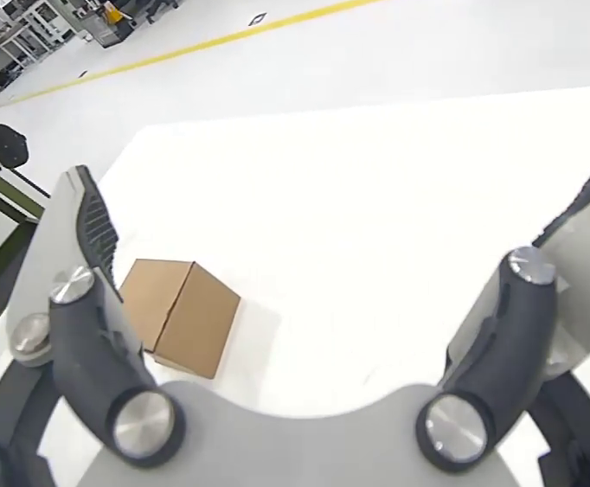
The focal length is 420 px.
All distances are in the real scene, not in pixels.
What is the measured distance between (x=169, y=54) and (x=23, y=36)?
3029 millimetres

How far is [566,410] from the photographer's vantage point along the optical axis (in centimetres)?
8.4

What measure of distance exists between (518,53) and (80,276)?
1534 mm

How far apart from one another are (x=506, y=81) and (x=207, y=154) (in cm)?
105.6

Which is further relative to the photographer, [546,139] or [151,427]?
[546,139]

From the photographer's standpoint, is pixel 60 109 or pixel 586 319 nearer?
pixel 586 319

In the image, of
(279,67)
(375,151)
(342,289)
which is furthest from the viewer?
(279,67)

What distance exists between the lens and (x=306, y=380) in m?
0.382

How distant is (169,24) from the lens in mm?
3789

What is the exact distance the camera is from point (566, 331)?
7.9 centimetres

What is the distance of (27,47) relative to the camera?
4.889m

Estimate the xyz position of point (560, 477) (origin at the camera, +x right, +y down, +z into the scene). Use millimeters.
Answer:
(48, 43, 82)

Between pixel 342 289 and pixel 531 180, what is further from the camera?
pixel 342 289

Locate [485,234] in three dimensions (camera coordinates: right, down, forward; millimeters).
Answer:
(157, -6, 348)

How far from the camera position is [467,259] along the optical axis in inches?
13.73

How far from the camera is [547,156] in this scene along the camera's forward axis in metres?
0.345

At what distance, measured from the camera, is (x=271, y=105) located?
6.460 ft

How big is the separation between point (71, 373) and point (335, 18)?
7.865 ft

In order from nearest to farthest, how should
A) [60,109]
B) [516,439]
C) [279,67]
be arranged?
1. [516,439]
2. [279,67]
3. [60,109]

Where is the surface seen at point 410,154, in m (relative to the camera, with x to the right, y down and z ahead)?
(0.120, -0.094, 0.437)

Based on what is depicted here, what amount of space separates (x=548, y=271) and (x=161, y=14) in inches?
198.56

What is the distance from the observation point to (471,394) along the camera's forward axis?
67 millimetres

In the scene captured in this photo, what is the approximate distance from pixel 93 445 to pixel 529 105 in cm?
56.3
